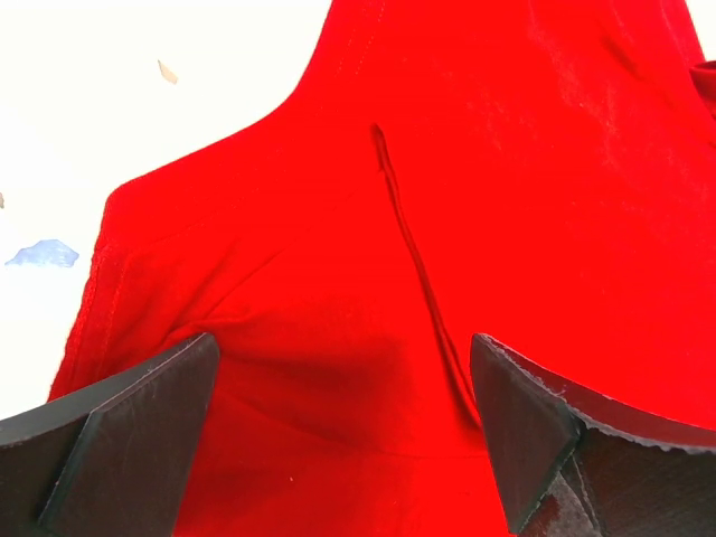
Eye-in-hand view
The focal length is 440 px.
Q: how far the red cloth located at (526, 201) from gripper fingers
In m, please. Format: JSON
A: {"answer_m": 0.126}
